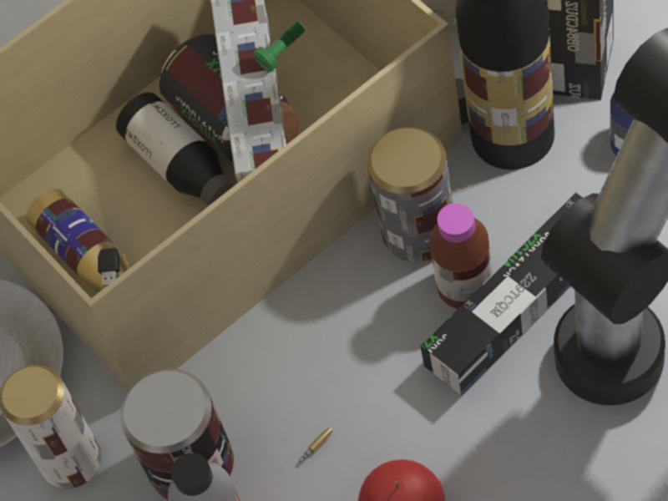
Query: What's the depth of the plug at (108,265) in this frame?
Result: The plug at (108,265) sits about 1.64 meters away.
Query: What's the depth of the can at (172,424) in this frame?
Result: The can at (172,424) sits about 1.49 meters away.
Query: What's the depth of the bottle at (72,235) in this frame?
Result: The bottle at (72,235) sits about 1.67 meters away.
Query: What's the depth of the box at (248,83) in this frame?
Result: The box at (248,83) sits about 1.64 meters away.
